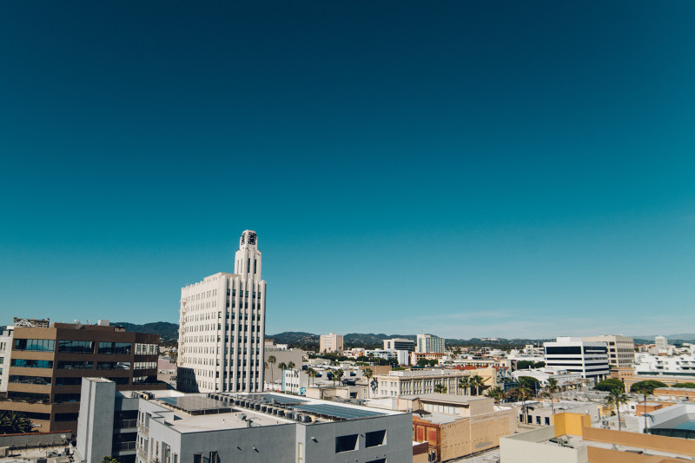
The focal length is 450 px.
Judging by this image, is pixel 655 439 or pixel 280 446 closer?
pixel 280 446

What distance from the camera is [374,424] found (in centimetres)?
5975

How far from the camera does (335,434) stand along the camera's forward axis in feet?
181

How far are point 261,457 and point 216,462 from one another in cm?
534

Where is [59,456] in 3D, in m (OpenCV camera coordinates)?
(-50.51, 39.46, 79.38)

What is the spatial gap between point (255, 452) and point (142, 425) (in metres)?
32.0

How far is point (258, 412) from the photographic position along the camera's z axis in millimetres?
67188

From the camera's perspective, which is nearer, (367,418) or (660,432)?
(367,418)

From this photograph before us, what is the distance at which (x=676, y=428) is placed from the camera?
235 ft

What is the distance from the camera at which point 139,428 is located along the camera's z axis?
2906 inches

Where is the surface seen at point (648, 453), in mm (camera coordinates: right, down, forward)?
(41257, 30481, 62031)

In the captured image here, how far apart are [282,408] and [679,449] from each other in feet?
182

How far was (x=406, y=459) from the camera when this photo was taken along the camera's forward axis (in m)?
63.5

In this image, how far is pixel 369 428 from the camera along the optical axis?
5906 centimetres

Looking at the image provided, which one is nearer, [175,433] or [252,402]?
[175,433]

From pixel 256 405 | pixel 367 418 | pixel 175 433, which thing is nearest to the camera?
pixel 175 433

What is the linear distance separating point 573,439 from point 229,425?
176 ft

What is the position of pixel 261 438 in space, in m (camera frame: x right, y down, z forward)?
(-9.78, 23.63, 51.72)

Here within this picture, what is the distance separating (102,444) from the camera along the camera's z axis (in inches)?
3024

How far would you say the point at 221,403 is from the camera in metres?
70.6

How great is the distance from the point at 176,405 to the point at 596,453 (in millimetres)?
59824

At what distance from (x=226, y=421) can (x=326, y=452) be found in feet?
45.2

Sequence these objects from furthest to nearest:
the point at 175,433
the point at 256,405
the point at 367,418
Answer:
1. the point at 256,405
2. the point at 367,418
3. the point at 175,433
